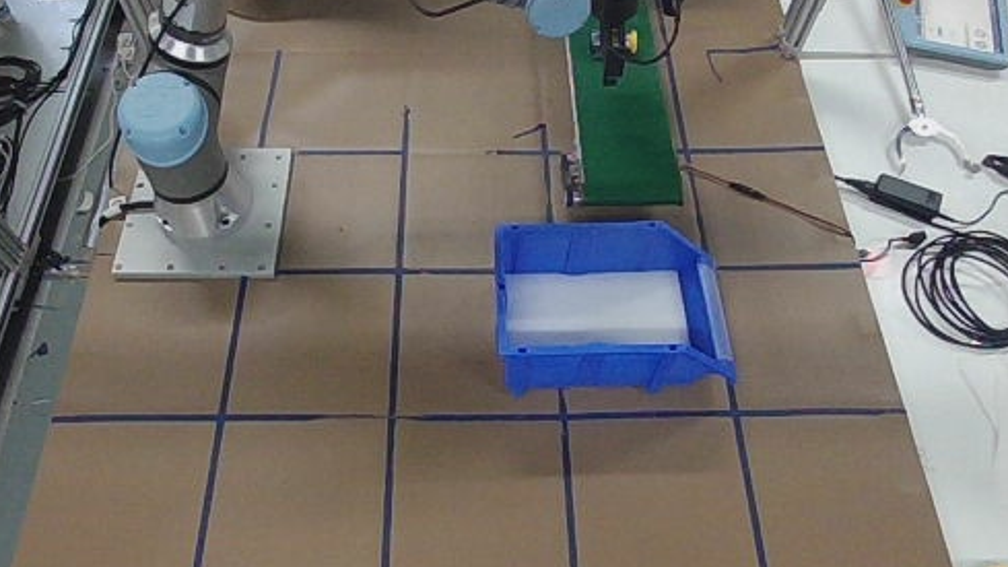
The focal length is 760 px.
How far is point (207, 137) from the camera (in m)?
1.063
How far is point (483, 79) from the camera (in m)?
1.385
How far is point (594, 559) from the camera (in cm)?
96.4
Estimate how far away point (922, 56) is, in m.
1.485
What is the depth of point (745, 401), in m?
1.072
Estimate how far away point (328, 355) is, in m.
1.113
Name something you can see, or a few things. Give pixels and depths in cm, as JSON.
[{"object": "coiled black cable", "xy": [930, 281], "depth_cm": 124.4}, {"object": "black power adapter", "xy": [897, 190], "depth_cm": 132.4}, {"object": "teach pendant tablet", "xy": [955, 11], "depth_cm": 153.0}, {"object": "red black wire pair", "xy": [751, 194], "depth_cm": 124.7}, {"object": "white foam pad right bin", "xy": [545, 308], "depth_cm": 111.4}]
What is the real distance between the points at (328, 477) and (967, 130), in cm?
130.4
